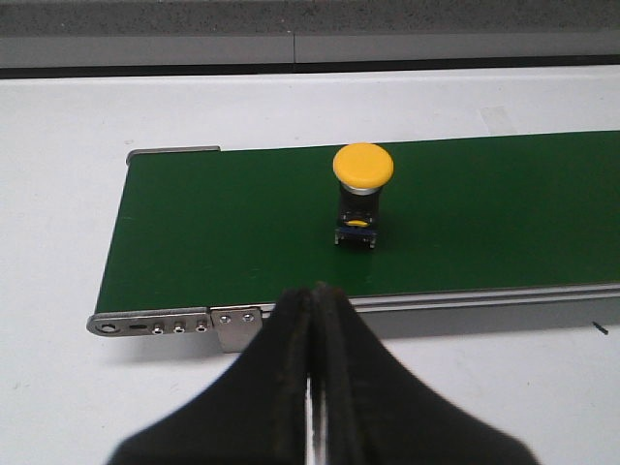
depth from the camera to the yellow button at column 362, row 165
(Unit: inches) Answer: 11.5 in
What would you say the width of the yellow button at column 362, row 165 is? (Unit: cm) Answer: 3.6 cm
